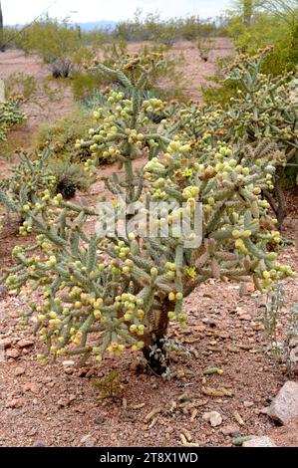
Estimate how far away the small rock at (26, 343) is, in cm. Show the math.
Opposite edges: (17, 345), (33, 341)
Actual size ≈ 10.0 cm
Apparent size = √((33 - 17)² + (345 - 341)²) = 16 px
Focal length ≈ 630 px
Distance = focal length · actual size / apparent size = 630 · 10.0 / 16 = 393.8 cm
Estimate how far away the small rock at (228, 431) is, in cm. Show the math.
Opposite edges: (220, 431), (239, 430)
Actual size ≈ 9.3 cm
Apparent size = √((239 - 220)² + (431 - 430)²) = 19 px
Distance = focal length · actual size / apparent size = 630 · 9.3 / 19 = 308.4 cm
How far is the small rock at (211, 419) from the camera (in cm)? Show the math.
Opposite edges: (202, 418), (222, 418)
Actual size ≈ 9.5 cm
Apparent size = 222 - 202 = 20 px
Distance = focal length · actual size / apparent size = 630 · 9.5 / 20 = 299.2 cm
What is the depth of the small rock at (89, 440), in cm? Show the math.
Opposite edges: (79, 441), (96, 441)
Actual size ≈ 7.9 cm
Apparent size = 96 - 79 = 17 px
Distance = focal length · actual size / apparent size = 630 · 7.9 / 17 = 292.8 cm
